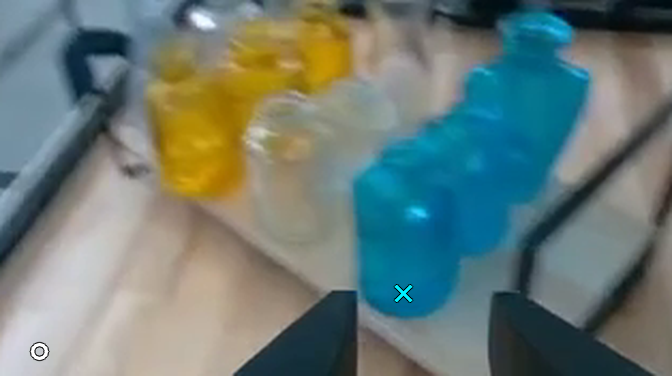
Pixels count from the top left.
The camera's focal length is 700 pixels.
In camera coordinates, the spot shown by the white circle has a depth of 49.0 cm.
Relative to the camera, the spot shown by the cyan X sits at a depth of 43.0 cm.
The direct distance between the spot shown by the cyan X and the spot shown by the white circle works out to 26.0 cm.
